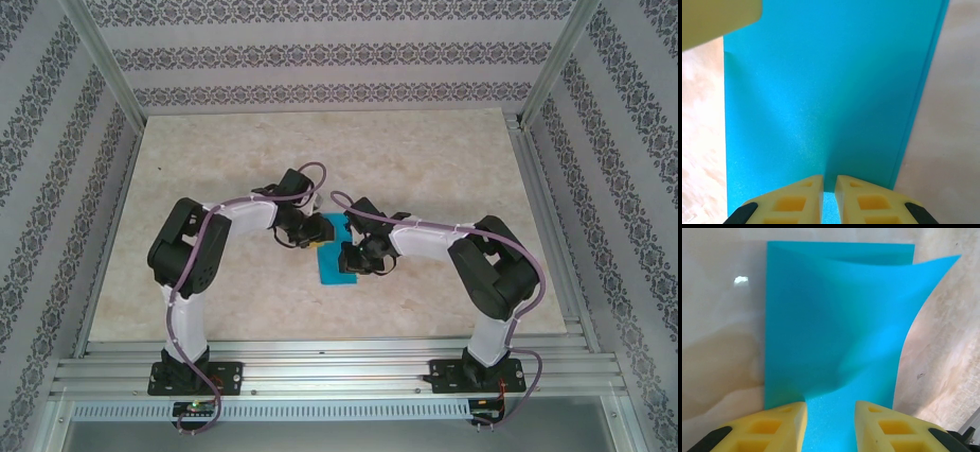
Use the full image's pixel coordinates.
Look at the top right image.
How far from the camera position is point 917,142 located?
0.069m

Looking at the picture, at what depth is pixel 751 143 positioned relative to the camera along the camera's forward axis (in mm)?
109

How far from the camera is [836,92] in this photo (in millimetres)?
77

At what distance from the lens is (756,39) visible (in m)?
0.086

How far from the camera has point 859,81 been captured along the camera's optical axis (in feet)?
0.235

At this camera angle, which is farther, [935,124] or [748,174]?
[748,174]

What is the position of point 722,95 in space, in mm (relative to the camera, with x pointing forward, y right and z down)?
(109, -65, -11)

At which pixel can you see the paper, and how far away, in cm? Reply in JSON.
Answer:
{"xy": [817, 93], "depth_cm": 8.1}

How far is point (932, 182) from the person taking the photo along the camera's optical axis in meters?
0.071

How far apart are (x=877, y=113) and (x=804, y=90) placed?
3.4 centimetres

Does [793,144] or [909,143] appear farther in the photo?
[793,144]

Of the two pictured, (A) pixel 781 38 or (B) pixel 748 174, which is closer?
(A) pixel 781 38

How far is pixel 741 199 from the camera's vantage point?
0.131 metres

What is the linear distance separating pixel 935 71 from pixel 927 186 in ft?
0.148

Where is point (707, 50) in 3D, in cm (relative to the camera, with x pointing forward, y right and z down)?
(10.2, -6.9, -3.6)

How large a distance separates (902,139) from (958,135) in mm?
18

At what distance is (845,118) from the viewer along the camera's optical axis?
79mm

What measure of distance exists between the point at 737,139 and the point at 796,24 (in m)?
0.078
